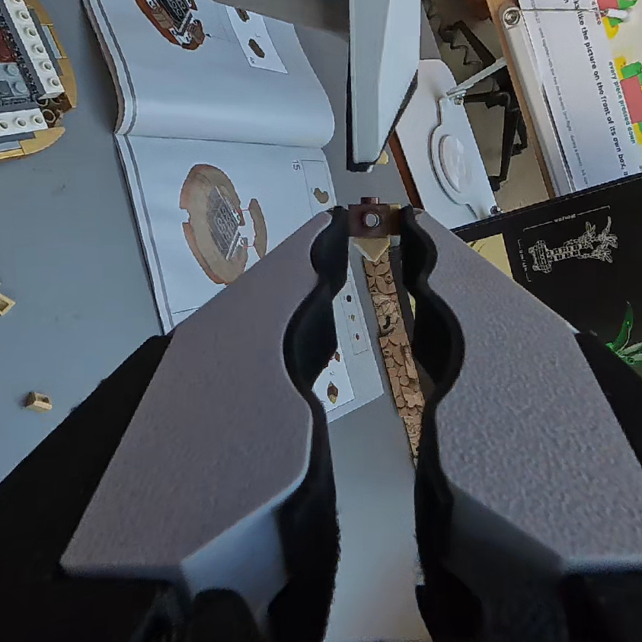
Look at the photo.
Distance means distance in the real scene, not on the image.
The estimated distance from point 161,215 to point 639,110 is 37.3 centimeters.
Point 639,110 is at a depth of 45.2 centimeters.
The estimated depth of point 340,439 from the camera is 43.2 centimeters.
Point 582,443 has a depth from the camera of 7.6 centimeters.
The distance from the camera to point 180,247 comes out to 35.6 centimeters.
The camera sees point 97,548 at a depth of 7.1 centimeters.
